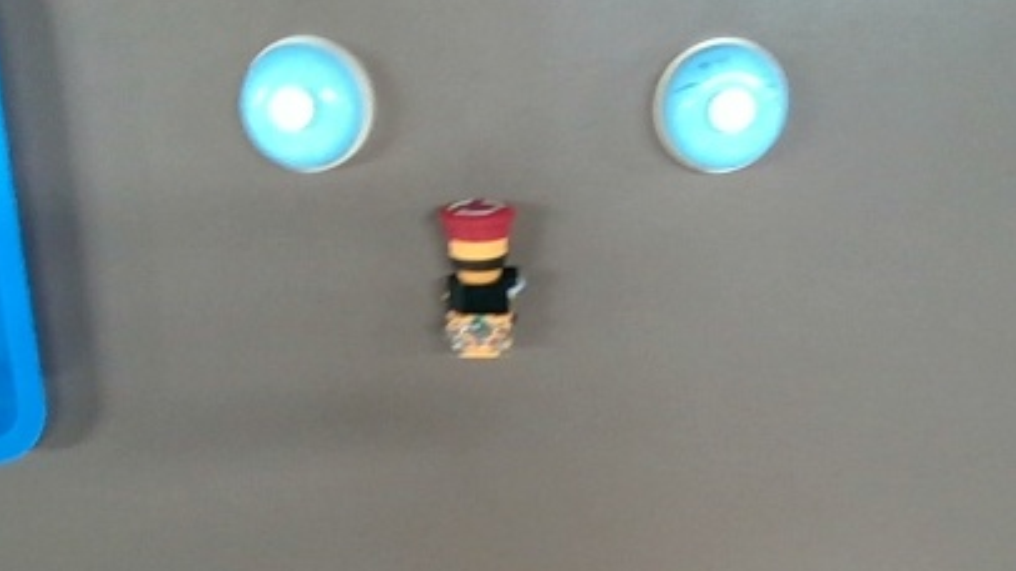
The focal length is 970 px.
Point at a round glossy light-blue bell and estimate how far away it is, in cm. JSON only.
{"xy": [306, 103], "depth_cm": 44.6}
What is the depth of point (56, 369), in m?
0.544
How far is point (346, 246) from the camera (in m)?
0.515
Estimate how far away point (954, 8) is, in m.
0.466
